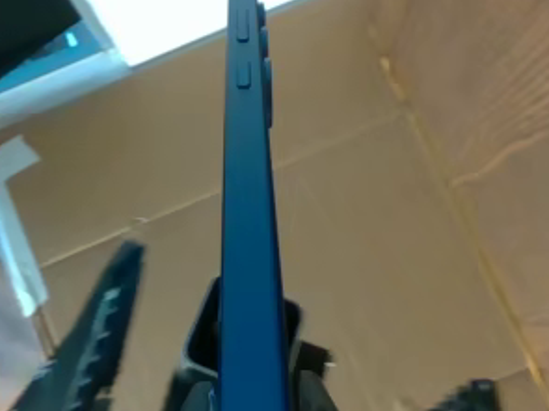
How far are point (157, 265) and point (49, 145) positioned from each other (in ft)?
0.785

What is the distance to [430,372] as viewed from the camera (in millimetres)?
820

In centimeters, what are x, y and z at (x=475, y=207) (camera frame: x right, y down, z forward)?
(25.7, 0.3, 79.7)

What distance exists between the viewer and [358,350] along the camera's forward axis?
824mm

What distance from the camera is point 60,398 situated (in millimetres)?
140

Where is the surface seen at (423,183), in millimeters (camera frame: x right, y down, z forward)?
(205, -31, 854)

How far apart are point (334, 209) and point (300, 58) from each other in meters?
0.227

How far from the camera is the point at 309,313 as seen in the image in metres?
0.830

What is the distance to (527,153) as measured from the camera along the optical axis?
24.03 inches

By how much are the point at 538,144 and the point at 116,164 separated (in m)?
0.552

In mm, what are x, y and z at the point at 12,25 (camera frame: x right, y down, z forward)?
(-366, -251, 816)

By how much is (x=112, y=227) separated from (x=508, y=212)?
0.517m

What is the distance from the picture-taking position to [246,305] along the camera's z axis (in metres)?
0.087

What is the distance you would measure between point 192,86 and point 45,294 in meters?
0.366

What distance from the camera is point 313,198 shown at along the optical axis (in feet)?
2.801

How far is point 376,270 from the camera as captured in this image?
83.9cm

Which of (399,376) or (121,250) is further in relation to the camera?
(399,376)

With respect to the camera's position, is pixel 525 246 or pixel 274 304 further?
pixel 525 246

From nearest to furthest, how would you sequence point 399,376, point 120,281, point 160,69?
point 120,281, point 399,376, point 160,69

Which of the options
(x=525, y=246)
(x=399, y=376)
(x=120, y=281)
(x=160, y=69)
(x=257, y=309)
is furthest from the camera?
(x=160, y=69)

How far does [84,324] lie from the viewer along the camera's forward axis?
0.139 meters

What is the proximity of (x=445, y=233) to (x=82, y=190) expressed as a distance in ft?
1.684

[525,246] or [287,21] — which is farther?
[287,21]
